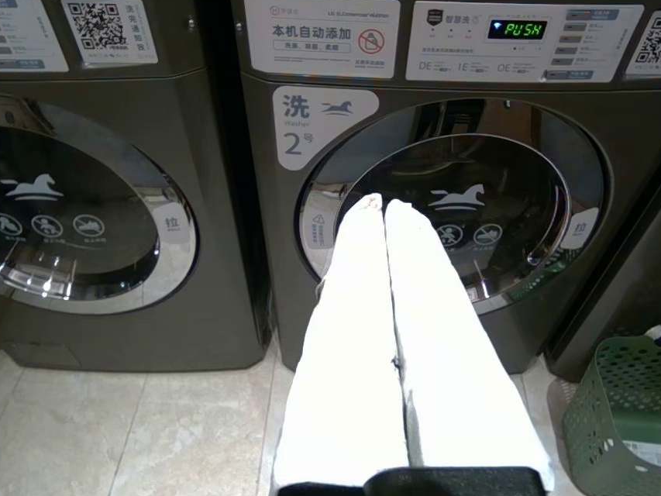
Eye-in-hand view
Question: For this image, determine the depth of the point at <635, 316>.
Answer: About 109.7 centimetres

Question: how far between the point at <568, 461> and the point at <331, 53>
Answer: About 107.8 centimetres

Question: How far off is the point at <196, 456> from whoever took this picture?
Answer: About 122.2 centimetres

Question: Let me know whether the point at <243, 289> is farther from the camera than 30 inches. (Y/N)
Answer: Y

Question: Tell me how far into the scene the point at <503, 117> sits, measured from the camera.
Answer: About 74.1 centimetres

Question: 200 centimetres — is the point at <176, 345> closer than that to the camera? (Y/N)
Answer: Y

